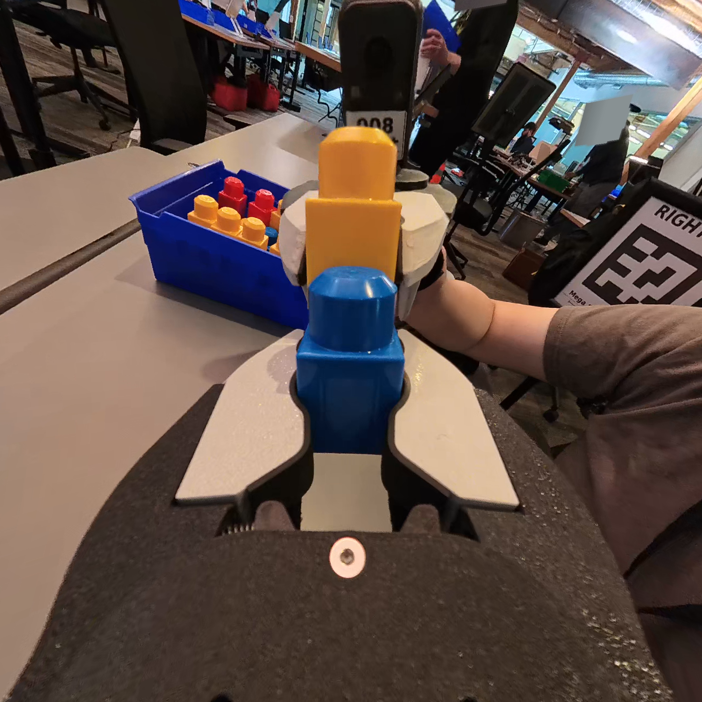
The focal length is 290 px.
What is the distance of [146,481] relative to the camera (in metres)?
0.064

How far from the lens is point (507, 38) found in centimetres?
149.0

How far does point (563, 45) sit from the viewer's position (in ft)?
16.135

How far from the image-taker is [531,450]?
0.074 meters

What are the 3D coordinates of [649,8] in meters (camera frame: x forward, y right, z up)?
(3.753, 3.804, 4.364)

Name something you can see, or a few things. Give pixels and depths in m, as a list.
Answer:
- table (83,364): 0.273 m

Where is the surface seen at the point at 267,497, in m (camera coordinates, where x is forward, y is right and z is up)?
(0.066, -0.019, -0.033)

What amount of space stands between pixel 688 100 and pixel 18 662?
789.6cm

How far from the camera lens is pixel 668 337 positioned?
303 mm

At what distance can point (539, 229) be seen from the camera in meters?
3.770

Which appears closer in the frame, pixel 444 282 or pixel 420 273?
pixel 420 273

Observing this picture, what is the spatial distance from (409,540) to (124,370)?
1.064 feet

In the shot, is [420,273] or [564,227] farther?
[564,227]

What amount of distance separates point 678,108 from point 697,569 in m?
7.539

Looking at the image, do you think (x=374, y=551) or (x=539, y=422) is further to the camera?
(x=539, y=422)

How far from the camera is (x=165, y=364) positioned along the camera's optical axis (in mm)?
302

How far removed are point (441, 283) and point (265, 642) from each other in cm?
37.1

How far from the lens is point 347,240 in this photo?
9.9 centimetres
